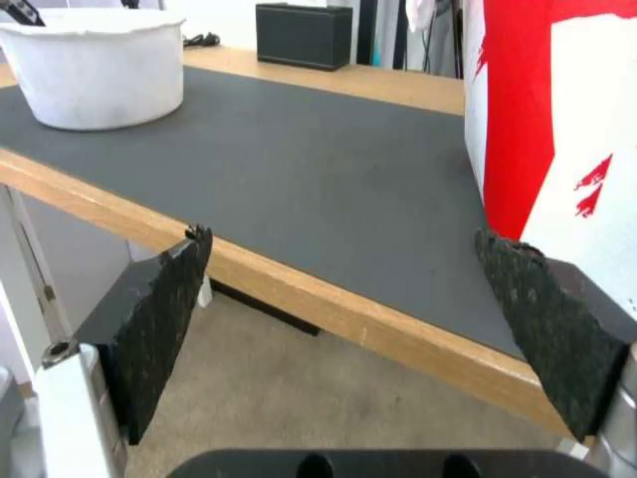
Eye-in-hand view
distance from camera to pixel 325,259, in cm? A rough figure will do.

28 cm

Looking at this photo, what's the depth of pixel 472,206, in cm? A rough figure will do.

34 cm

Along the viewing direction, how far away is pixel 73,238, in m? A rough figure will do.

1.07 m

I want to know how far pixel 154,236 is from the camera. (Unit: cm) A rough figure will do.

31 cm

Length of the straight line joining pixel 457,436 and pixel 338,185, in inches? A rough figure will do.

37 in

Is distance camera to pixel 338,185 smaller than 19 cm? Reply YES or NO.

NO

